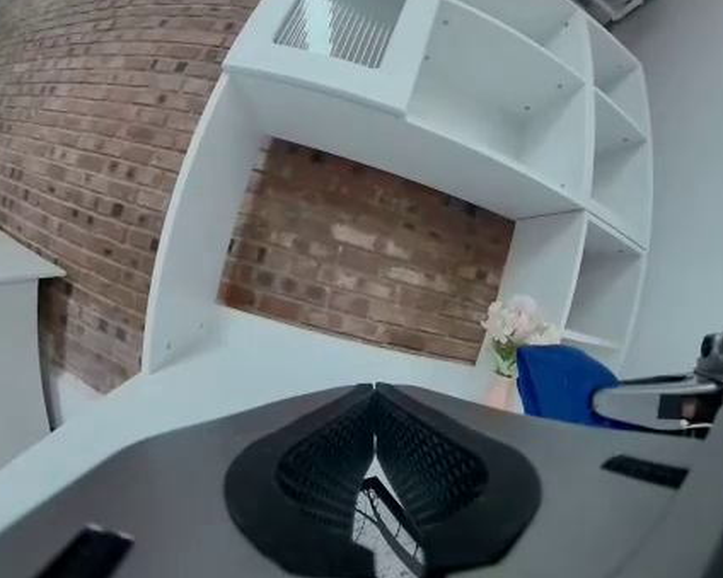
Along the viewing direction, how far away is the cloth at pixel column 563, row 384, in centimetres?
It's about 18.5cm away.
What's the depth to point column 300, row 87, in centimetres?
Looks like 32.2cm.
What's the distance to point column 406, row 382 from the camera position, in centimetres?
I'd estimate 65.6cm.
